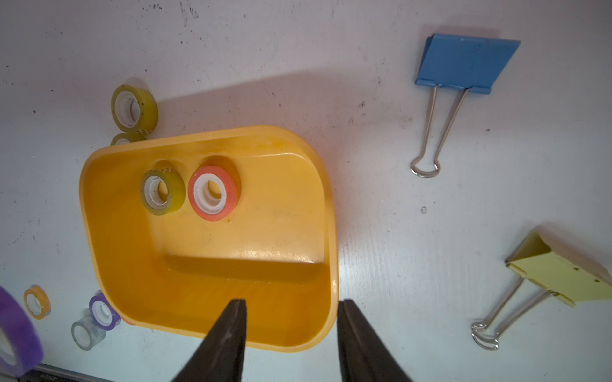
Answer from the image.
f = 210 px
Would a leftward sideways sweep of the gripper, in the camera's view, be the direction that could clip the purple roll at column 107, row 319?

yes

If each half of the frame held a separate inventory, which half's inventory, right or left, would be missing the purple roll?

right

Someone sharing the camera's viewpoint is told to glance toward the glossy yellow-orange plastic storage box at column 175, row 263. With 12 o'clock straight ahead, should they glance nearer 9 o'clock or 3 o'clock?

9 o'clock

